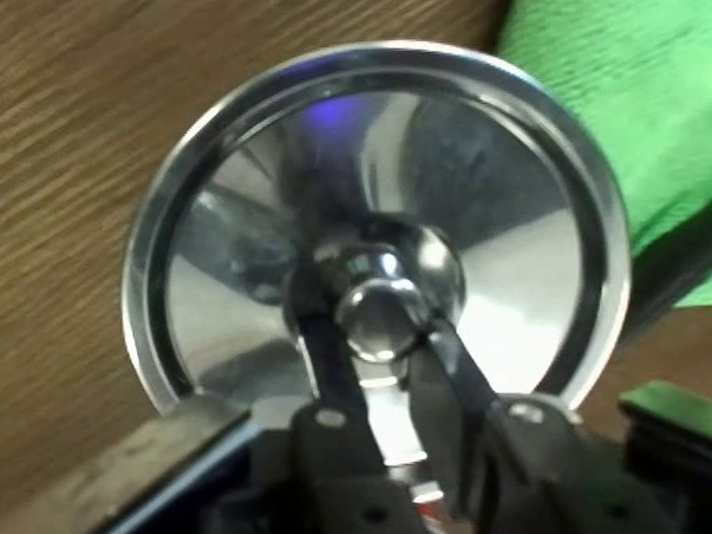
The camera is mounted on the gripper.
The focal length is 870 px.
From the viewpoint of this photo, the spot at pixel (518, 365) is 19.0 centimetres away.
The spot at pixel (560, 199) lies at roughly 17.8 centimetres from the camera.
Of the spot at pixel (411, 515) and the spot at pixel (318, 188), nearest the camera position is the spot at pixel (411, 515).
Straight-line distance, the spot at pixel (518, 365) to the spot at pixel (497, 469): 7.1 centimetres.
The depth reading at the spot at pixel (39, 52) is 20.3 centimetres.
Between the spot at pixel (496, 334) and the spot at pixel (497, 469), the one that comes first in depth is the spot at pixel (497, 469).
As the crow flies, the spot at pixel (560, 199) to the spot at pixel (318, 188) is 4.8 centimetres.
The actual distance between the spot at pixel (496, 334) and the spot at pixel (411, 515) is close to 9.3 centimetres.
